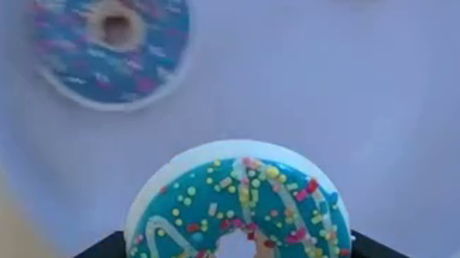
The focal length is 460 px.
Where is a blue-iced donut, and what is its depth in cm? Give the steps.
Location: (109, 0)
Edges: (33, 26), (189, 26)
Size in the image = 189 − 33 = 156 px
Actual size ≈ 4.5 cm
Distance = focal length × actual size / size in the image = 460 × 4.5 / 156 = 13.3 cm
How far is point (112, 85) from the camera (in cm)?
13.5
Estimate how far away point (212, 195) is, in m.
0.088
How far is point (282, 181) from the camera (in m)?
0.088
